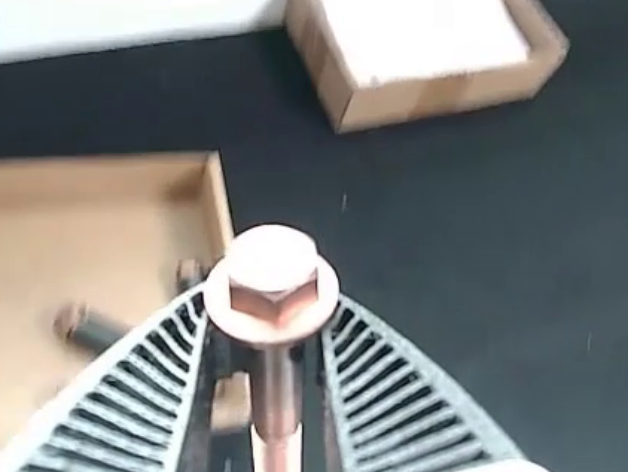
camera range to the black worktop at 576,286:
51.0 cm
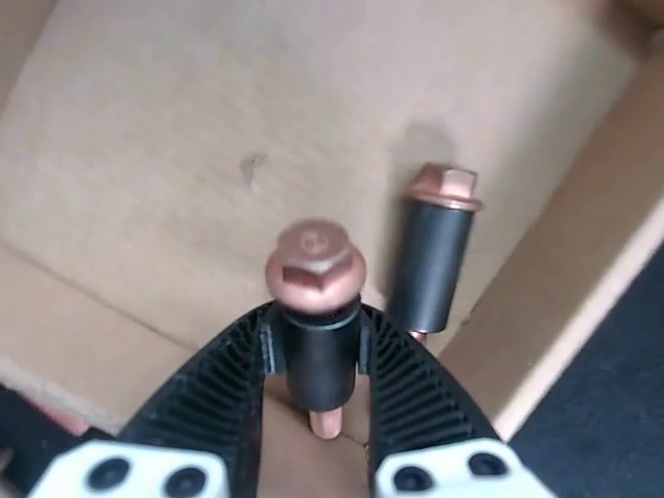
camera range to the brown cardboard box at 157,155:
14.4 cm
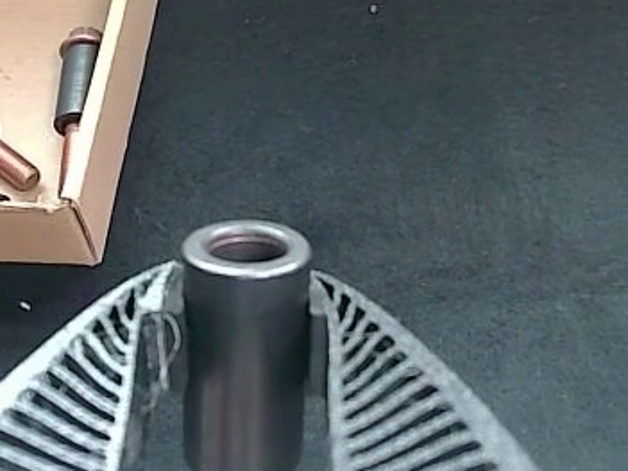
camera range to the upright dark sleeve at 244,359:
12.1 cm
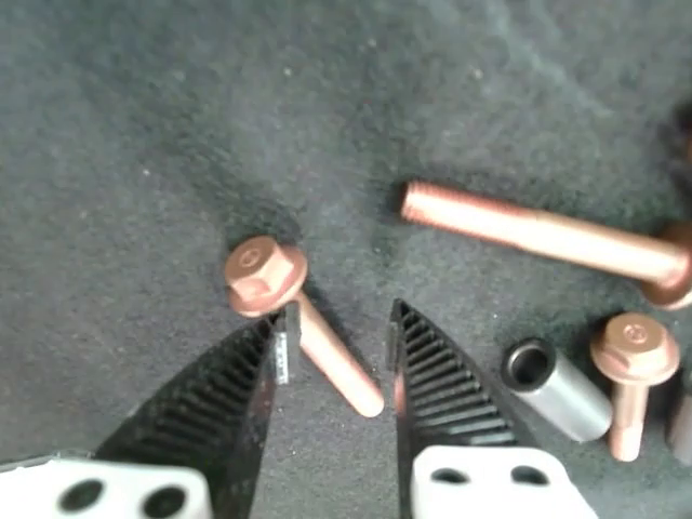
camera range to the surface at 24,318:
14.9 cm
